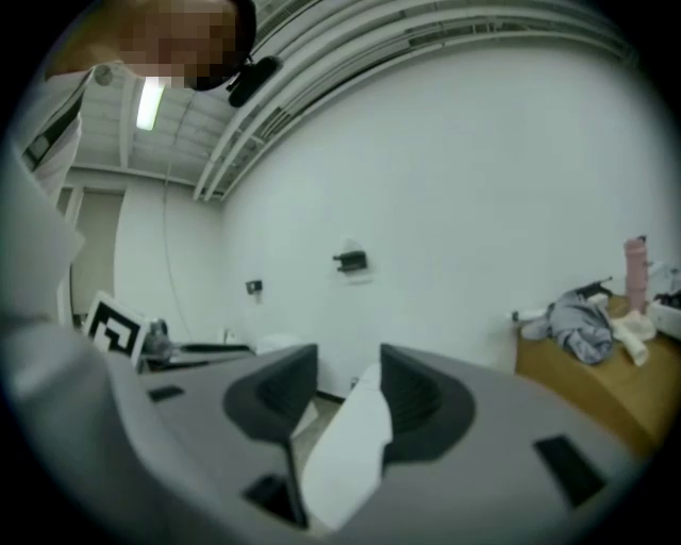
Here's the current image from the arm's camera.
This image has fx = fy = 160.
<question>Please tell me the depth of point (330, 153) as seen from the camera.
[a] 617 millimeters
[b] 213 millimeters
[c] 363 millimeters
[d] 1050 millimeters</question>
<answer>d</answer>
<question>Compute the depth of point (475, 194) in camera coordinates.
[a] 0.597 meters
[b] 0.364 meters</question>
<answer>a</answer>
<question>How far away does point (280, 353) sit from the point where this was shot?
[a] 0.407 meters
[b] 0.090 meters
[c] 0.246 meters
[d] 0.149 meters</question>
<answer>b</answer>
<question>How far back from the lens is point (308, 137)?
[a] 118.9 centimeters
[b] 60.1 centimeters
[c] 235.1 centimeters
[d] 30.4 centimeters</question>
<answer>a</answer>
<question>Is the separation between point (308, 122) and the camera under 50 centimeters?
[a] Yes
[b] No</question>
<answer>b</answer>
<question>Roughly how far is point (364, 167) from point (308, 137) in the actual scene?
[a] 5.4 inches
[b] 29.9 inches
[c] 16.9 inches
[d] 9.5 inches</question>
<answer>b</answer>
